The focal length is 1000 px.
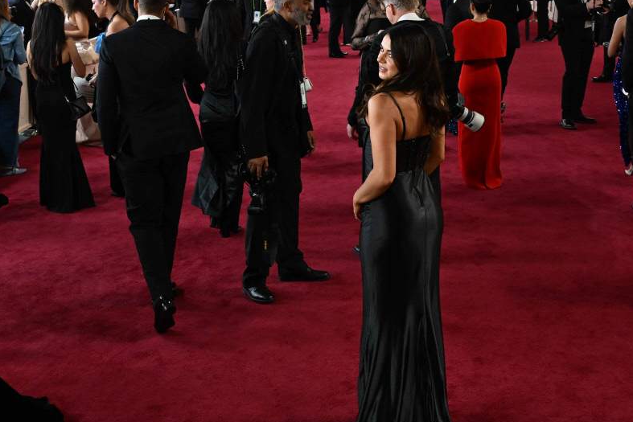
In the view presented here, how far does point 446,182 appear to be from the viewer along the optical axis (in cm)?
781

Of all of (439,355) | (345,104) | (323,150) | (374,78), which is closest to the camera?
(439,355)

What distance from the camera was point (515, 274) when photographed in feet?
18.8

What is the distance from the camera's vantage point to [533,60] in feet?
49.5

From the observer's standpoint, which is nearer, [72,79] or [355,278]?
[355,278]

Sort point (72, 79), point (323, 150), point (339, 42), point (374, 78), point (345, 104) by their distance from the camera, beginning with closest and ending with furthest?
point (374, 78)
point (72, 79)
point (323, 150)
point (345, 104)
point (339, 42)

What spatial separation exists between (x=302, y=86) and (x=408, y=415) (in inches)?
90.1

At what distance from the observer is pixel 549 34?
1308 centimetres

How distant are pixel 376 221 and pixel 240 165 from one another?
6.66 ft

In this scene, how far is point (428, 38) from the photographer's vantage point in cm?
337

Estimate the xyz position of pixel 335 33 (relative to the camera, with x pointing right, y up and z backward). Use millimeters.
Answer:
(317, 2887, -16033)

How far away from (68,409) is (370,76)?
2.19 meters

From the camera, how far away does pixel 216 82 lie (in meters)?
5.27

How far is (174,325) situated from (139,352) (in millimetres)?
315

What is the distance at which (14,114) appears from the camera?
8137 millimetres

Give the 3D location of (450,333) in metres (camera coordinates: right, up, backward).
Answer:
(0.66, -0.60, -4.91)

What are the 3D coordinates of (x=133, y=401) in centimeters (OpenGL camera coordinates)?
(-77, -80, -428)

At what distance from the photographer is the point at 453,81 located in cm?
741

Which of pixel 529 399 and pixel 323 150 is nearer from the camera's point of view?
pixel 529 399

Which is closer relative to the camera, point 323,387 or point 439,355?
point 439,355

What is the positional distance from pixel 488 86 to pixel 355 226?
1.52 meters

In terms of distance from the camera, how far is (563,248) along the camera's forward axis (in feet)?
20.2

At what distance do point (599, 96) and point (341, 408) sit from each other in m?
8.43
